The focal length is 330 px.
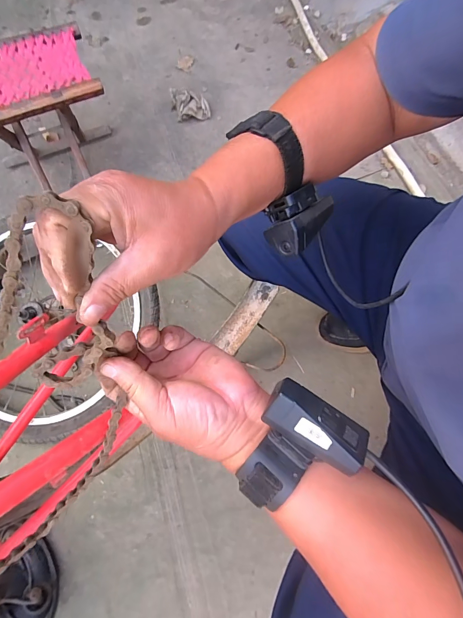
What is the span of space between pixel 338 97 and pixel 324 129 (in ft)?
0.084

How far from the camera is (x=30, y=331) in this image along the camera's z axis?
31.6 cm

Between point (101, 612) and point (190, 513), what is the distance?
20.4 centimetres

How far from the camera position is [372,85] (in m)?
0.257

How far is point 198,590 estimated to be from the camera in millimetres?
586

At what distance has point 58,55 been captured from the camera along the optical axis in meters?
0.656

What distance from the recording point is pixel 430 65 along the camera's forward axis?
0.719 feet

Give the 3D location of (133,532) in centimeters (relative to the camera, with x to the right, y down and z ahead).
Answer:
(-18.1, 40.1, 60.6)

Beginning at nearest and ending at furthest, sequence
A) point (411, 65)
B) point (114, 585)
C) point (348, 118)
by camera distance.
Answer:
point (411, 65)
point (348, 118)
point (114, 585)

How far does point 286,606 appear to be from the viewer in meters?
0.321

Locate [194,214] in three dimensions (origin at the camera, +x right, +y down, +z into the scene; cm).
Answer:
(-2.6, -6.5, 21.9)

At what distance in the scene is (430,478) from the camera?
0.345 m

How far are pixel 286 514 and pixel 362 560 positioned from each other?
51 mm

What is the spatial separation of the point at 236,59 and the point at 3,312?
1.202 m

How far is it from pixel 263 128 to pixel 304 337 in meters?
0.545

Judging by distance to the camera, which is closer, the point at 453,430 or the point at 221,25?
the point at 453,430

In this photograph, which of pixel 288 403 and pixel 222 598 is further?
pixel 222 598

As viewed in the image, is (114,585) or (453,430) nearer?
(453,430)

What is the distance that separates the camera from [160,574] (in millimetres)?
586

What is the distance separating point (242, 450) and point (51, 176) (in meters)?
0.935

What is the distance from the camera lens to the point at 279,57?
3.431 ft

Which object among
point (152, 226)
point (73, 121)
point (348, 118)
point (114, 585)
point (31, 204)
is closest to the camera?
point (31, 204)

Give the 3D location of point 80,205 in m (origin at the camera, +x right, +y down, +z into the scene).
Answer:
(-0.088, -0.060, 0.180)
